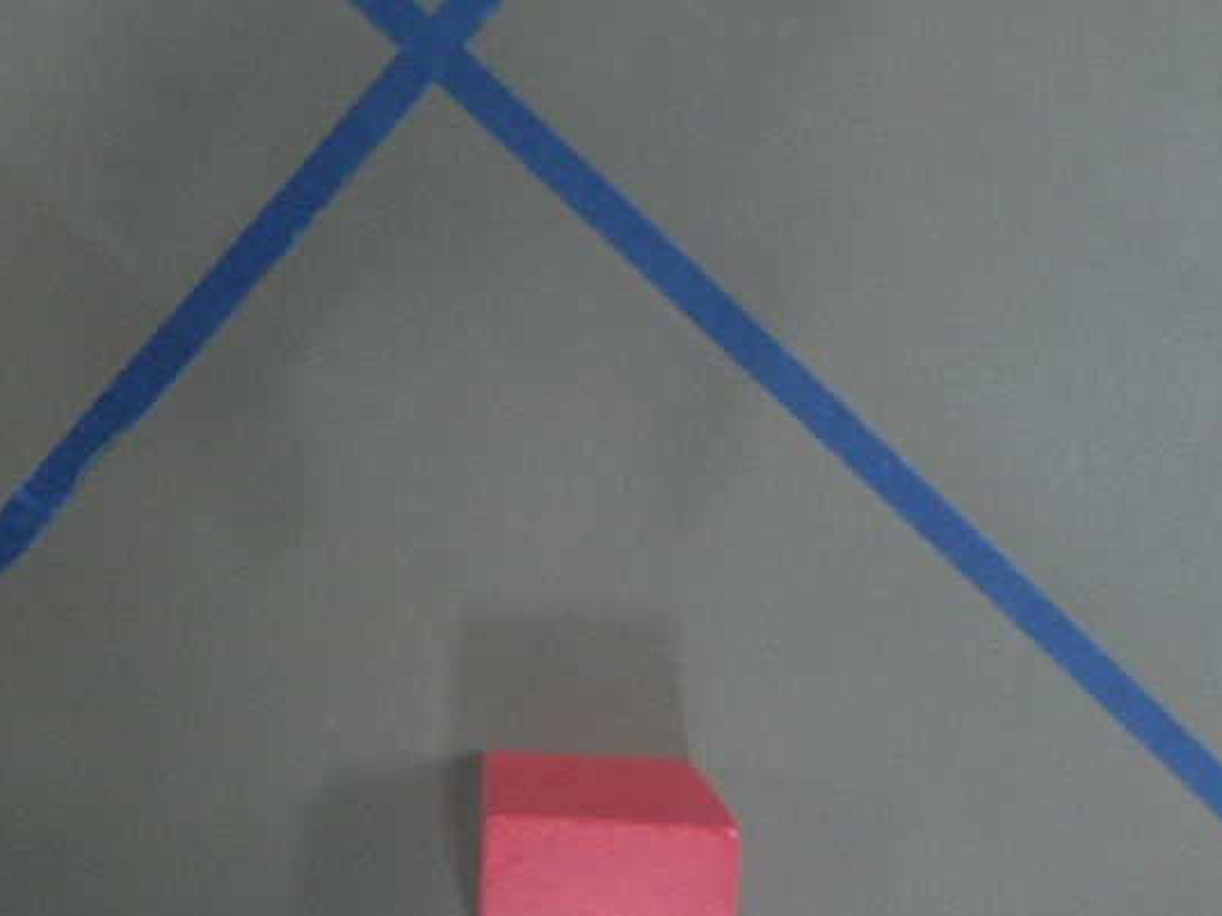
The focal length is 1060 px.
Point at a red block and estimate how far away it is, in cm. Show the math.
Pixel: (611, 855)
Endpoints: (481, 907), (734, 915)
Size in pixels = sqrt((734 - 481)**2 + (915 - 907)**2) = 253 px
Real size ~ 4.9 cm
Depth = focal length * real size / size in pixels = 1060 * 4.9 / 253 = 20.5 cm
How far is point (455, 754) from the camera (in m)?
0.251
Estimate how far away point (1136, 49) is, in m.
0.248
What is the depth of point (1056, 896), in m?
0.265
